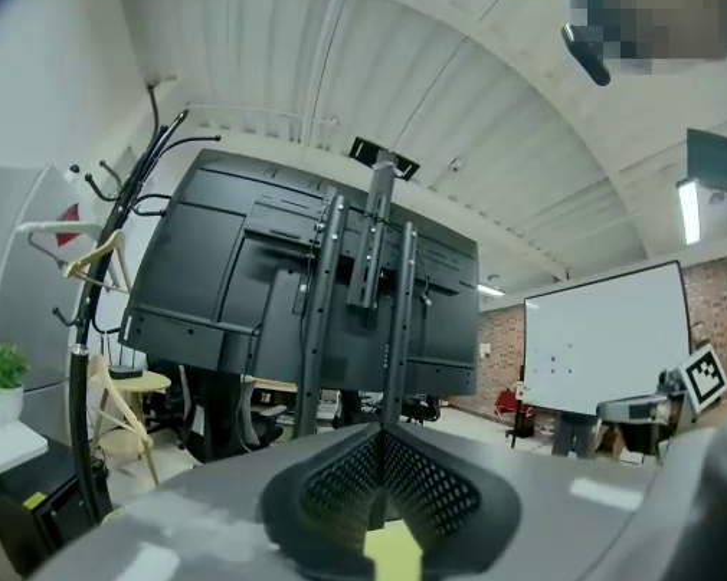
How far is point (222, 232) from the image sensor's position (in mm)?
558

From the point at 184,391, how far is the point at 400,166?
1654 millimetres

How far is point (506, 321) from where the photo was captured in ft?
12.47

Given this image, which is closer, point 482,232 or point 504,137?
point 504,137

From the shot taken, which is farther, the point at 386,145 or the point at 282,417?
the point at 282,417

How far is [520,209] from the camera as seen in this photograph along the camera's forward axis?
6.916 ft

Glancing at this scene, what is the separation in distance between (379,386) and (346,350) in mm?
139

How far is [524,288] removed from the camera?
348.5 cm

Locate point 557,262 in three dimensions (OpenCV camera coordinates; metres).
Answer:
(3.148, -0.531, 2.818)

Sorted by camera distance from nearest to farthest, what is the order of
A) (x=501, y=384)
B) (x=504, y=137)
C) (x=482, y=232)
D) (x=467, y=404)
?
(x=504, y=137), (x=482, y=232), (x=501, y=384), (x=467, y=404)

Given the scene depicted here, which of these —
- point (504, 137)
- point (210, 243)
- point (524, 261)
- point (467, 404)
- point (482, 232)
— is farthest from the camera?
point (467, 404)

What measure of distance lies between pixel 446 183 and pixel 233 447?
2.77 m

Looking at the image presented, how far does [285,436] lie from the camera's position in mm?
1905

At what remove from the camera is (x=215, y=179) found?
58.9 centimetres

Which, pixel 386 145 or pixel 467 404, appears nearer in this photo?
pixel 386 145

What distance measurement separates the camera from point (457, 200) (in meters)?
2.29

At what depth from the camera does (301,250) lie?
556mm

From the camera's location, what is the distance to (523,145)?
141.7cm

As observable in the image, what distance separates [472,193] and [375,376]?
2.33 meters

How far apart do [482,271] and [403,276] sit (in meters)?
3.70

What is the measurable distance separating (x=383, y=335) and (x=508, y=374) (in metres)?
4.11

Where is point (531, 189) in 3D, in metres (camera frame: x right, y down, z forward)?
(1.699, -1.081, 1.797)

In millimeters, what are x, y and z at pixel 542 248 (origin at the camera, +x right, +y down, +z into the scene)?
(2603, -681, 2634)
